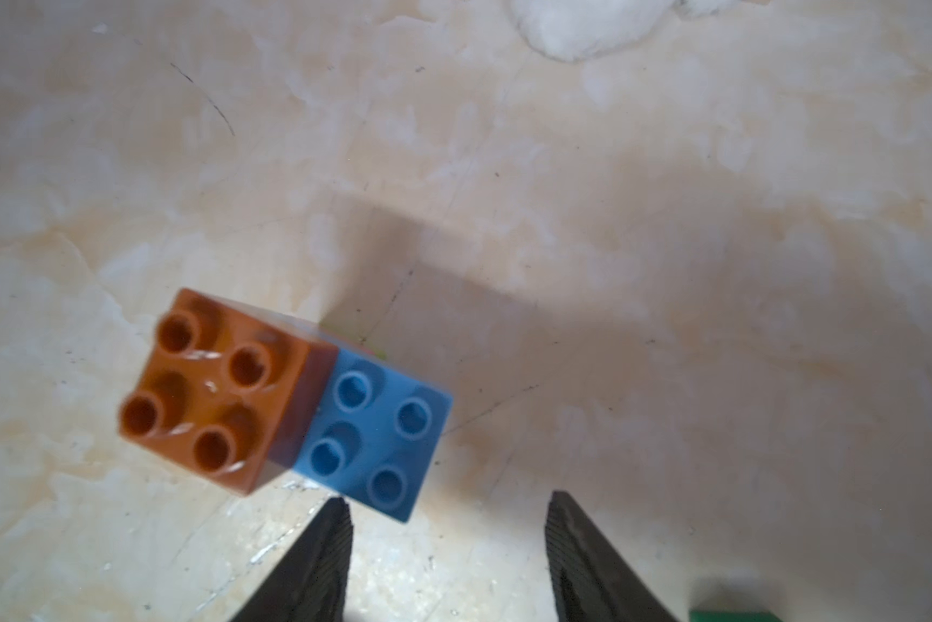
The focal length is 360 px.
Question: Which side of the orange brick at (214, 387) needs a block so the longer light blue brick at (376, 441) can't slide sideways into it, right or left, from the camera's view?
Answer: right

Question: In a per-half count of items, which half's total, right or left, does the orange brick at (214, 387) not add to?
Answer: right

